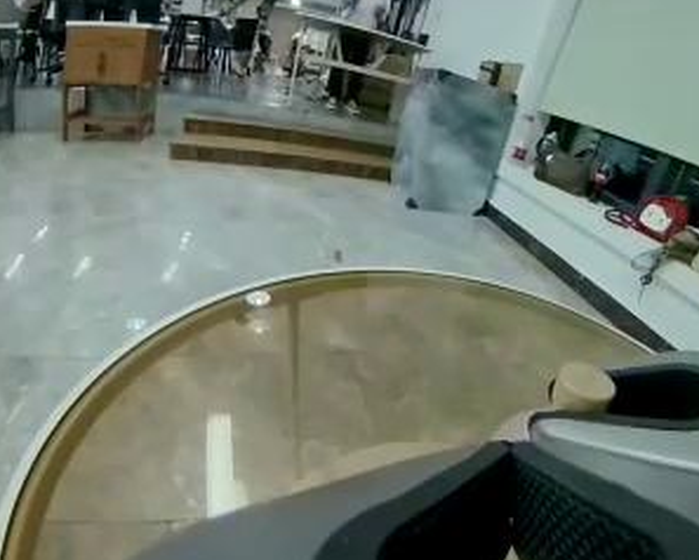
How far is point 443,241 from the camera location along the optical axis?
5.455ft

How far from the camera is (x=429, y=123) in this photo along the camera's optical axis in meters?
1.771

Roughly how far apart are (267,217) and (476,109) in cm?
121.7

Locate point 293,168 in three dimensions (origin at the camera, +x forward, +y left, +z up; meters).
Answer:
(2.304, 0.375, 0.691)

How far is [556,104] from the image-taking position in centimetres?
163.0

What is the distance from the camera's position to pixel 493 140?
6.084 ft

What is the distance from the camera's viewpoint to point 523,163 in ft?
5.987

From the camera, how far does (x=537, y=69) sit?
1.635 m

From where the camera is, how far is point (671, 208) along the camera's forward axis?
3.165 feet

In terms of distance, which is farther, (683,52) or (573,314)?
(683,52)

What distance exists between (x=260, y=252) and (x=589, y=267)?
1329 mm

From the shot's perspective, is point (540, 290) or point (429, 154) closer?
point (540, 290)

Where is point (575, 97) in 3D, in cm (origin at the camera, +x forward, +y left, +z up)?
(149.8, -113.1, 101.6)

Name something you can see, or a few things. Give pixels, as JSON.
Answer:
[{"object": "glass table", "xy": [220, 403]}]

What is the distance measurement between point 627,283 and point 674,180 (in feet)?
1.935

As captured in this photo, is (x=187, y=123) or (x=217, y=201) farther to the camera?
(x=187, y=123)

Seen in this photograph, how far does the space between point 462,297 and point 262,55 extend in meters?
5.418

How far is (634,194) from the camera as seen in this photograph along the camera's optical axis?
4.450 feet
